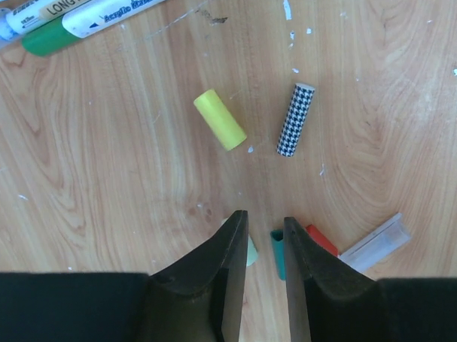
<question>In the real world, how wide is the yellow cap at (227, 131)? Answer in cm. Use a full sentence.</question>
<answer>The yellow cap at (227, 131) is approximately 1.2 centimeters in width.</answer>
<question>Compute the depth of the green cap at (50, 37) in camera coordinates. Answer in cm. Use a full sentence.</question>
<answer>The distance from the camera to the green cap at (50, 37) is 16.2 centimeters.</answer>
<question>How long is the yellow cap at (227, 131) physically? Answer in cm. Use a full sentence.</question>
<answer>Judging from the image, the yellow cap at (227, 131) is about 2.9 centimeters long.</answer>
<question>Q: distance between the green cap at (50, 37) and the yellow cap at (227, 131)? Answer in cm. Use a full sentence.</question>
<answer>The direct distance between the green cap at (50, 37) and the yellow cap at (227, 131) works out to 10.2 centimeters.</answer>
<question>depth from camera for the yellow cap at (227, 131)
Answer in cm. Use a full sentence.</question>
<answer>In this image, the depth of the yellow cap at (227, 131) is roughly 16.1 centimeters.</answer>
